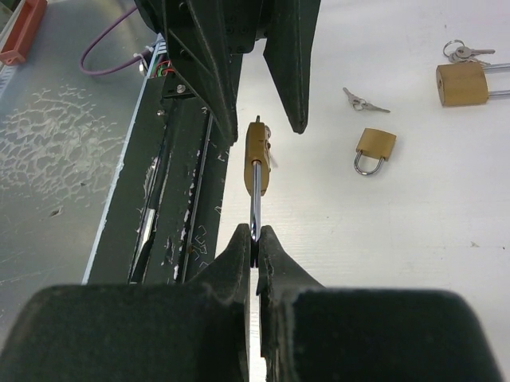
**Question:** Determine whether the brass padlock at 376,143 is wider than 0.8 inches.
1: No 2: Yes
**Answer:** 2

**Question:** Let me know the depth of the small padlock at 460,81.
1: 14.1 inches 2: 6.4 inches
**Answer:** 1

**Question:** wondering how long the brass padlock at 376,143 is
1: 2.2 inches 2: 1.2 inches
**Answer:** 1

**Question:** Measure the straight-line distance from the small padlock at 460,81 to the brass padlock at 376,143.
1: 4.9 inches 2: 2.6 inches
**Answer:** 1

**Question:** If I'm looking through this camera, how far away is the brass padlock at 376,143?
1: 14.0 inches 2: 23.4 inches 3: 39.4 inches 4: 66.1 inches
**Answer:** 1

